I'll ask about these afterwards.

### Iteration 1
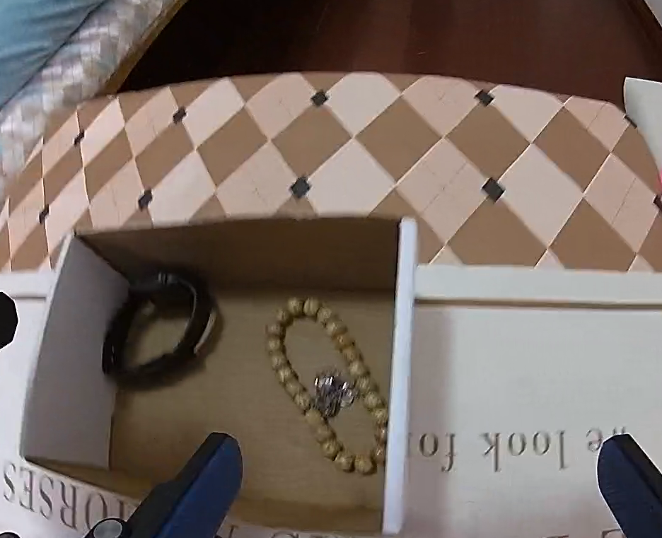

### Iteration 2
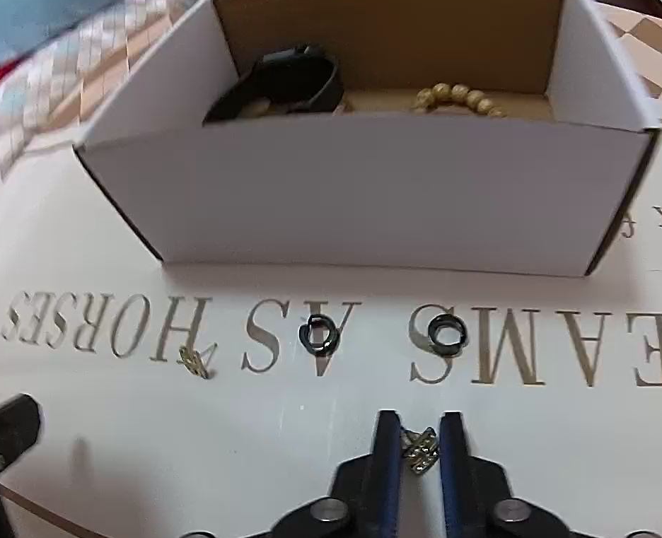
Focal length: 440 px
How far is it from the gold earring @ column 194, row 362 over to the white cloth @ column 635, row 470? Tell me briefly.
Estimated: 16.0 centimetres.
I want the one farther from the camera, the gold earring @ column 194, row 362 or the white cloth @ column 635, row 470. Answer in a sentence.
That would be the gold earring.
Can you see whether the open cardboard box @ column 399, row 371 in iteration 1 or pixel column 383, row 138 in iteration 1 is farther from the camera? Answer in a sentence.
Pixel column 383, row 138 in iteration 1 lies farther out.
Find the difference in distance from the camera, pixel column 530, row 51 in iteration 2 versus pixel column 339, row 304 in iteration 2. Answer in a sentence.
I'd say 2.5 centimetres.
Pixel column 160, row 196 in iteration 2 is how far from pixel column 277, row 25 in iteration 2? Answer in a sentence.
That's roughly 11.7 centimetres.
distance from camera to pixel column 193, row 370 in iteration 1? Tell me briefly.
Maybe 23.8 centimetres.
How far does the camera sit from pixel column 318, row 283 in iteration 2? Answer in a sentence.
Pixel column 318, row 283 in iteration 2 sits about 16.6 centimetres away.
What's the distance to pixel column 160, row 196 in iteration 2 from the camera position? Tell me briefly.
14.7 centimetres.
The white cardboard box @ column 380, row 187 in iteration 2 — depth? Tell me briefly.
About 12.6 centimetres from the camera.
